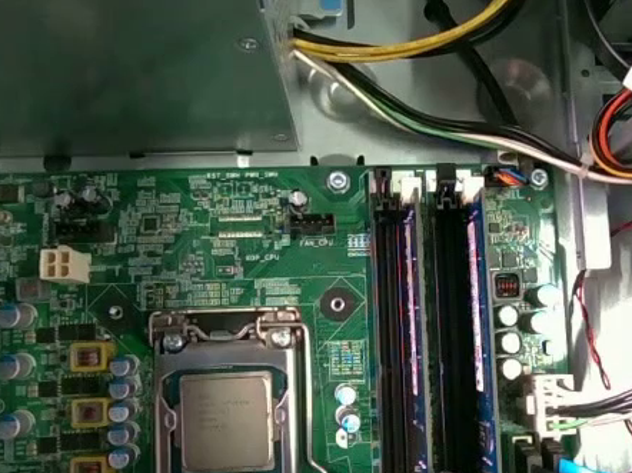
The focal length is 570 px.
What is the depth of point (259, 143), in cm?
20.2
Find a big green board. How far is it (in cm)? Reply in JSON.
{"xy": [222, 226], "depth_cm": 19.8}
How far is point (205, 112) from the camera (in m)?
0.17
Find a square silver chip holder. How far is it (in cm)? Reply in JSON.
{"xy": [225, 425], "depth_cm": 18.5}
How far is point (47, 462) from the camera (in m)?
0.18
